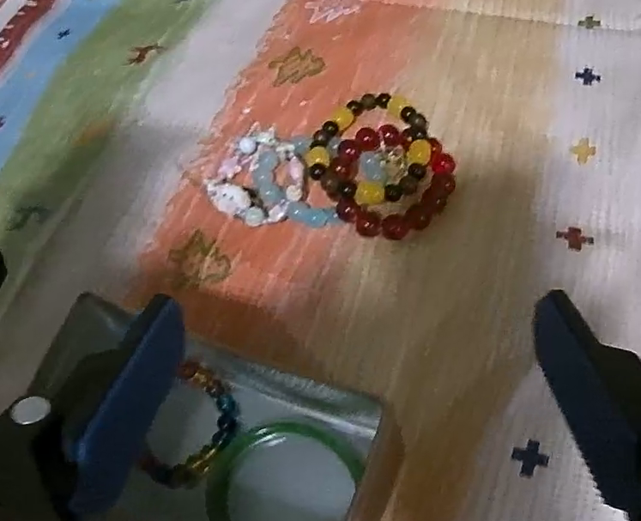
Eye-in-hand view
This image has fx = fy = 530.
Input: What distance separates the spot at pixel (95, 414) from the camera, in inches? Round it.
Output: Maybe 3 inches.
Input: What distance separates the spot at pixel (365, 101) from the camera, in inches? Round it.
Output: Maybe 12 inches.
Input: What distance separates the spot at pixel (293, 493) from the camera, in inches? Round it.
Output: Maybe 9 inches.
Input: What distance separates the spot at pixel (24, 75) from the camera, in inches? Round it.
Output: Maybe 17 inches.
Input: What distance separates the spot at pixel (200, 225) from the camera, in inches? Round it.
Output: Maybe 12 inches.
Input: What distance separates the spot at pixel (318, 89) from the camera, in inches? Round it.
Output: Maybe 13 inches.
